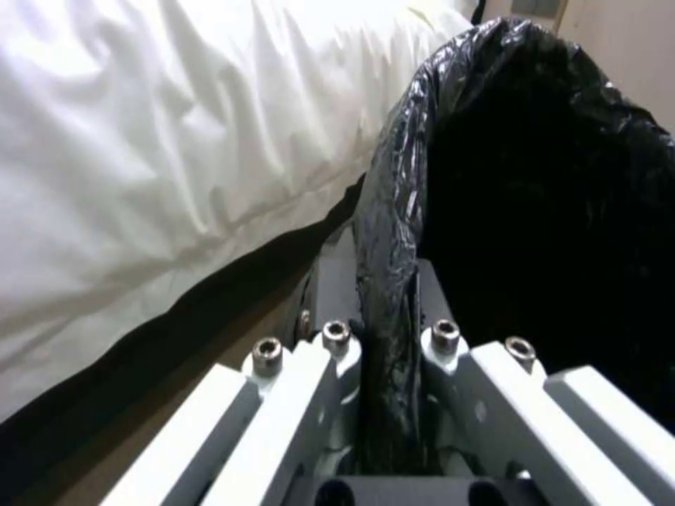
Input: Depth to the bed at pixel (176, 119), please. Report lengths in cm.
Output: Approximately 28.3 cm.
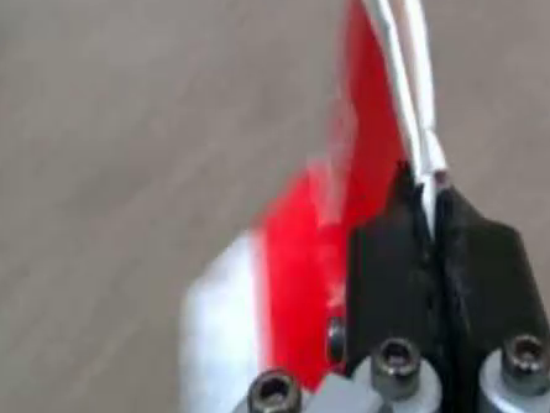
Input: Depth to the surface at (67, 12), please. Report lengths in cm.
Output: Approximately 34.6 cm.
